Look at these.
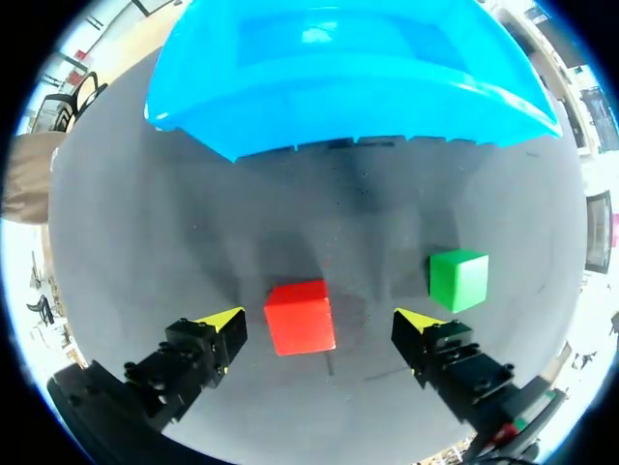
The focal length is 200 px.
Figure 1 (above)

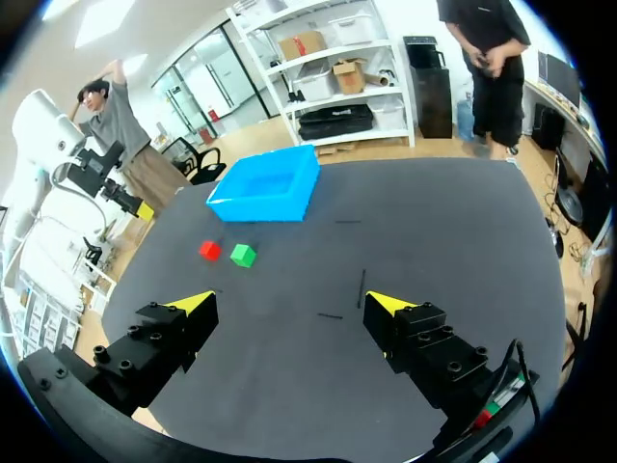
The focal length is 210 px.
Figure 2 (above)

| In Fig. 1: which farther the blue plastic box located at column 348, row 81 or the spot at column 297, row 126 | spot at column 297, row 126 |
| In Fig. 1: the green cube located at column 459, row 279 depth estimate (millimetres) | 88 |
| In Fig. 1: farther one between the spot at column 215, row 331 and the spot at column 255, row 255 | spot at column 255, row 255 |
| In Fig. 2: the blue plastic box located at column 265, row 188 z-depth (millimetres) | 509 |
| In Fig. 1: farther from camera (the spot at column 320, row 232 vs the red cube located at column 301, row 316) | spot at column 320, row 232 |
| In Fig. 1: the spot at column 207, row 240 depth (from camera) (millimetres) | 111 |
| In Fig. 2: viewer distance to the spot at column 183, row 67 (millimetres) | 2711 |
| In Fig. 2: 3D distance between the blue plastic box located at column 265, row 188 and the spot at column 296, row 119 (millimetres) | 1758 |
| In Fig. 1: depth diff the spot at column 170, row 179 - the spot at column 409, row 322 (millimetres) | 29 |
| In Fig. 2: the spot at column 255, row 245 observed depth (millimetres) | 398 |
